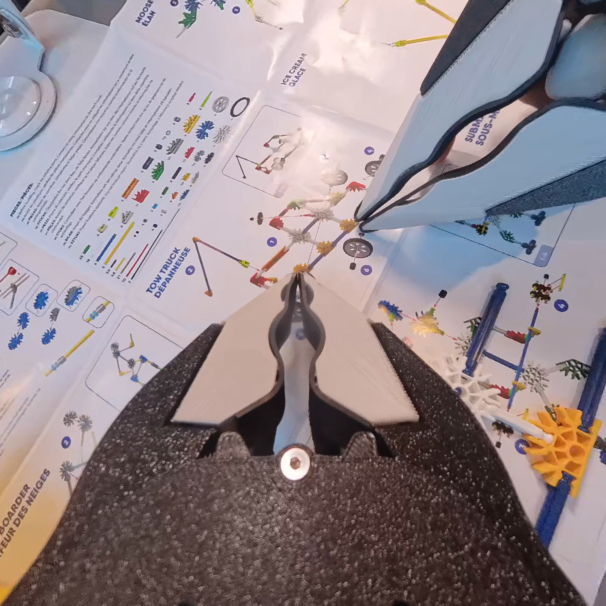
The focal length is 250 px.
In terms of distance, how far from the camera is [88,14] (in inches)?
9.79

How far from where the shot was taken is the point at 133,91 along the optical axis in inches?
8.25

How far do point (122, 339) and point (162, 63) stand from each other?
0.226 metres

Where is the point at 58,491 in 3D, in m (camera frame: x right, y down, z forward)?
(-0.147, 0.113, 0.153)

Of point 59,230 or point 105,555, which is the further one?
point 59,230

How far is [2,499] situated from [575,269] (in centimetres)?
36.3

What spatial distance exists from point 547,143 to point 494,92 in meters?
0.027

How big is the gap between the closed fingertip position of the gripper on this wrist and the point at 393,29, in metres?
0.204

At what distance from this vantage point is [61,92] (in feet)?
0.745

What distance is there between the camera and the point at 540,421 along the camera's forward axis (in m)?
0.128

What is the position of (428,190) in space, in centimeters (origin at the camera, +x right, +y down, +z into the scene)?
(6.1, -5.4, 12.2)

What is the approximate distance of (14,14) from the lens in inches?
8.59

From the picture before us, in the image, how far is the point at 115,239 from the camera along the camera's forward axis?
0.613 feet

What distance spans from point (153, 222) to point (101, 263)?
0.156 feet

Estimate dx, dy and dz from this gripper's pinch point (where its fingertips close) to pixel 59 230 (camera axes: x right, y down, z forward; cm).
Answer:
(-18.7, -4.1, 4.2)

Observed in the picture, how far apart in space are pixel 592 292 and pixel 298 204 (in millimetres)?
175

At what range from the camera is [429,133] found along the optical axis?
0.368ft

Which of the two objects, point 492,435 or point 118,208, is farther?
point 118,208

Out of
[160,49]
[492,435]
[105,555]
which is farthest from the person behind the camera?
[160,49]

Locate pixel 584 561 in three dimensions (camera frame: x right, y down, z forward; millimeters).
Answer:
(127, 116, 114)

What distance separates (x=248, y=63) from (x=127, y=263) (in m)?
0.184

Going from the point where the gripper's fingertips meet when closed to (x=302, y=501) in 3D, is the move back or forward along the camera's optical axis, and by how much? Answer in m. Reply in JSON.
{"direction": "back", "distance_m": 0.106}

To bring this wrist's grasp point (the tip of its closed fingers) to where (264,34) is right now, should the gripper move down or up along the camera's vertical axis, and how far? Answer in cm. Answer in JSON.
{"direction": "up", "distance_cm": 20.3}

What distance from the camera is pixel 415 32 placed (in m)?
0.186

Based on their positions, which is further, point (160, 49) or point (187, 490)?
point (160, 49)

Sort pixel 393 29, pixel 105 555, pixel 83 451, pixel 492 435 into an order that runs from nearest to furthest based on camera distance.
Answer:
pixel 105 555, pixel 492 435, pixel 83 451, pixel 393 29

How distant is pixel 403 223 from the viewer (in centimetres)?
14.0
